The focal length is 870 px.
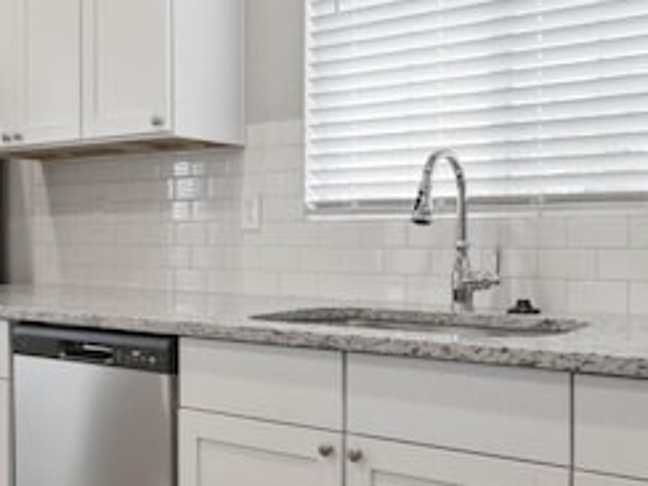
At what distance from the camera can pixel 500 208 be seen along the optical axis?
7.22 ft

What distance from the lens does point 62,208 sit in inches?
131

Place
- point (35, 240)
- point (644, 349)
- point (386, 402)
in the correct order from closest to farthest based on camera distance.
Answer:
point (644, 349)
point (386, 402)
point (35, 240)

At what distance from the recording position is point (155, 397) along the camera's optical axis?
199 cm

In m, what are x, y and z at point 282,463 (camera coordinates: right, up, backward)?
(-0.08, -0.45, -1.77)

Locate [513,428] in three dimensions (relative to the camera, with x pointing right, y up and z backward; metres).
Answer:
(0.32, -0.32, -1.44)

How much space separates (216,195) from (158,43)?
517 mm

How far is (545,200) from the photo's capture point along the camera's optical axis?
2.13 metres

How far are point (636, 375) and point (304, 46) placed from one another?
1635mm

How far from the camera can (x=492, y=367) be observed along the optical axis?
57.8 inches

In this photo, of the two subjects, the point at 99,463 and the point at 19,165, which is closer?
the point at 99,463

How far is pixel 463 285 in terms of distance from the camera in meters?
2.06

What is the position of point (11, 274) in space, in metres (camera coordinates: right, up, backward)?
(-1.22, -0.13, -3.53)

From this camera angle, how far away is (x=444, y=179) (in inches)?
91.0

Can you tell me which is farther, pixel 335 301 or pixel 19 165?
pixel 19 165

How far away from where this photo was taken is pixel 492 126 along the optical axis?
224 centimetres

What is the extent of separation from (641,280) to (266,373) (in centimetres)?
88

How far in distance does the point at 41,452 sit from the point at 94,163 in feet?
4.15

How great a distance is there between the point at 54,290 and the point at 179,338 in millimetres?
1274

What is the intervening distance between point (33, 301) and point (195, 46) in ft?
2.87

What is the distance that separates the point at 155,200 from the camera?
3012 mm

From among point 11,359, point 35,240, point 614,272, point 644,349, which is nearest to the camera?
point 644,349

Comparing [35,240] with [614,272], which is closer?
[614,272]
